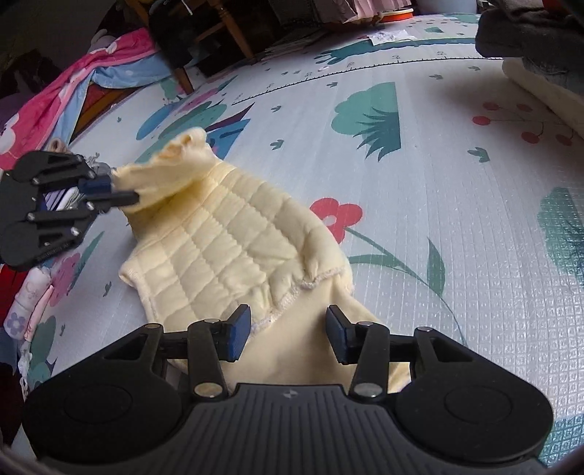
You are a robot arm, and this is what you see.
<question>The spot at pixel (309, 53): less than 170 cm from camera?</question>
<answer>Yes</answer>
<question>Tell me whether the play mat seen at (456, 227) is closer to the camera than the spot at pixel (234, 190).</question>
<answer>Yes</answer>
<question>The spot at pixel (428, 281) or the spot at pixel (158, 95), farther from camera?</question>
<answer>spot at pixel (158, 95)</answer>
